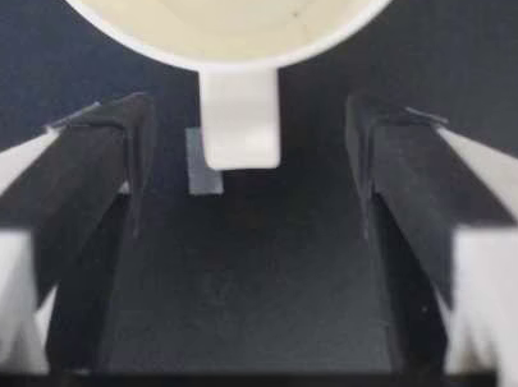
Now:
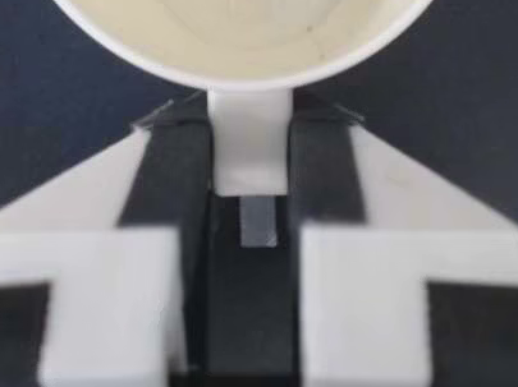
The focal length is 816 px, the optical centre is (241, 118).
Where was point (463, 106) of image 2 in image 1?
[393, 58]
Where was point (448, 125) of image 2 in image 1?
[379, 76]
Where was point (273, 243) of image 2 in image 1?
[220, 190]
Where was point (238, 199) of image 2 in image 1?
[185, 151]
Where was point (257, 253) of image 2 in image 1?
[205, 201]
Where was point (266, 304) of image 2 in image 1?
[215, 249]
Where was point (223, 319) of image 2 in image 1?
[174, 264]
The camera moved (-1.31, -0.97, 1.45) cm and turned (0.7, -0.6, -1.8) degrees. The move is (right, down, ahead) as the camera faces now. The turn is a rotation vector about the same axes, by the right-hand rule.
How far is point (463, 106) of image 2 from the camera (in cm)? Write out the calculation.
In image 1: (393, 58)
Lens distortion: small
Corrected for the turn = (393, 58) rotated by (-0.7, 0.6, 1.8) degrees = (403, 73)
Disparity in x = 403 - 463 = -60 px
Pixels from centre = 403 - 241 = 162 px
Depth = (focal length * move right - pixels from centre * move ahead) / disparity = (816 * (-1.31) - 162 * 1.45) / (-60) = (-1068.96 - 234.9) / (-60) = -1303.86 / (-60) = 21.7 cm
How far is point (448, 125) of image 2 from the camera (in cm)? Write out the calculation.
In image 1: (379, 76)
Lens distortion: small
Corrected for the turn = (379, 76) rotated by (-0.7, 0.6, 1.8) degrees = (389, 90)
Disparity in x = 389 - 448 = -59 px
Pixels from centre = 389 - 241 = 148 px
Depth = (focal length * move right - pixels from centre * move ahead) / disparity = (816 * (-1.31) - 148 * 1.45) / (-59) = (-1068.96 - 214.6) / (-59) = -1283.56 / (-59) = 21.8 cm
